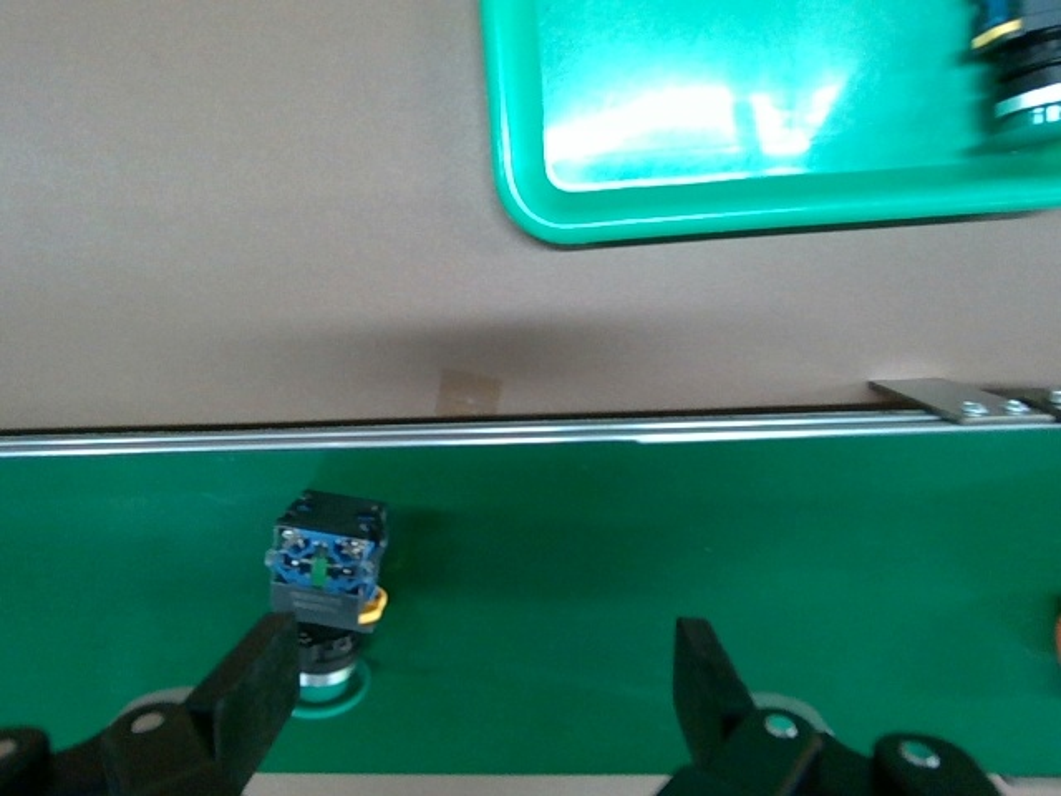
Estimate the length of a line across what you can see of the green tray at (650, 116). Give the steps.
True size ≈ 20.9 cm
Edge pixels: (491, 121), (992, 121)
Apparent size = 992 - 491 = 501 px
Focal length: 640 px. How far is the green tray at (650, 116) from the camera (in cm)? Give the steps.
Depth = focal length × true size / apparent size = 640 × 20.9 / 501 = 26.7 cm
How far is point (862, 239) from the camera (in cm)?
28.1
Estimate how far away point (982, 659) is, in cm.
25.1
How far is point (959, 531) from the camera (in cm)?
23.9
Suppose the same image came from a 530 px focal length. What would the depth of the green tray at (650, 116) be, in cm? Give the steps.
Depth = focal length × true size / apparent size = 530 × 20.9 / 501 = 22.1 cm
